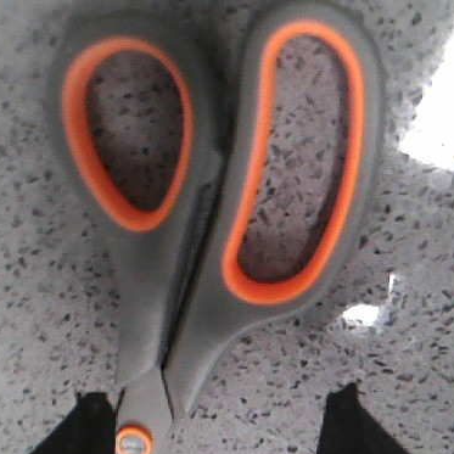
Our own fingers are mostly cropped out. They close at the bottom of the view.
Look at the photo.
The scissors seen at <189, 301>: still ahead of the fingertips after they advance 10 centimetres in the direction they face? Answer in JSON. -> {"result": false}
